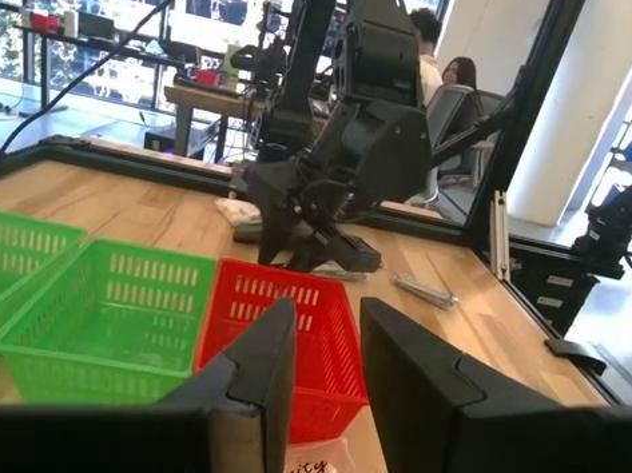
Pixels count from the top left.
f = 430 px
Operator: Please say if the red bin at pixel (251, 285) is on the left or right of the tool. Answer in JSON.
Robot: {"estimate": "left"}
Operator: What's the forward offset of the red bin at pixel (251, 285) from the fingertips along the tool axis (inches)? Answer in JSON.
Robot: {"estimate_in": 9.9}
